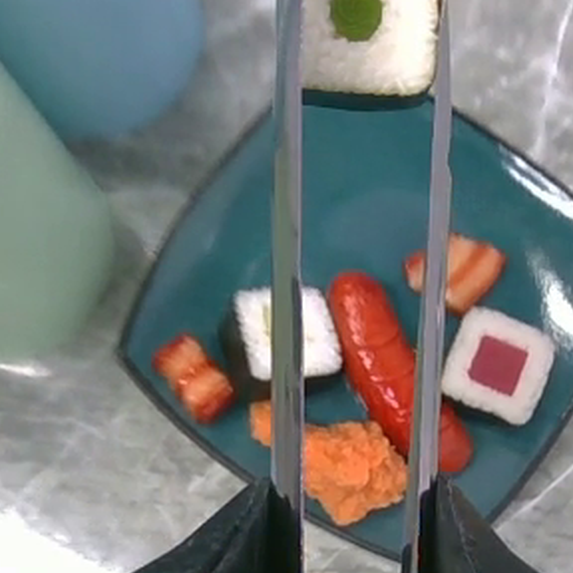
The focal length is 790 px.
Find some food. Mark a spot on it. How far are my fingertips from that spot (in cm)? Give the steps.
Where the fingertips would meet: pixel (352, 500), depth: about 14.9 cm
Food: pixel (500, 357), depth: about 32.6 cm
Forward = object depth - fingertip depth = 32.6 - 14.9 = 17.7 cm
Right of the fingertips: about 5.5 cm
Down from the fingertips: about -3.8 cm
Total distance = sqrt(forward^2 + right^2 + down^2) = sqrt(17.7^2 + 5.5^2 + (-3.8)^2) = 18.9 cm
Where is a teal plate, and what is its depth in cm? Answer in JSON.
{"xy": [568, 279], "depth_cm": 34.8}
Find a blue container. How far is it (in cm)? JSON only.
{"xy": [90, 14], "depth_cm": 27.1}
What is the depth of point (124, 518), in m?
0.342
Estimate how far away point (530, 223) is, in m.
0.349
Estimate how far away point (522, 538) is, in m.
0.358
